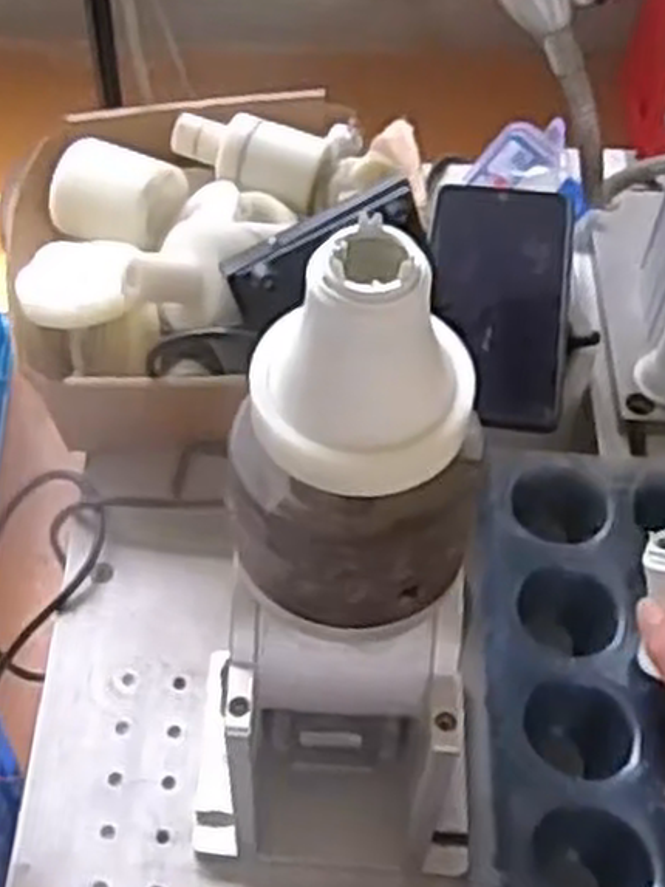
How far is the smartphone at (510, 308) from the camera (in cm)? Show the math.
Edges: (504, 188), (493, 428)
Physical size parallel to the image plane ≈ 12.5 cm
Size in pixels = √((504 - 493)² + (428 - 188)²) = 240 px
Focal length ≈ 1160 px
Depth = focal length · physical size / size in pixels = 1160 · 12.5 / 240 = 60.4 cm
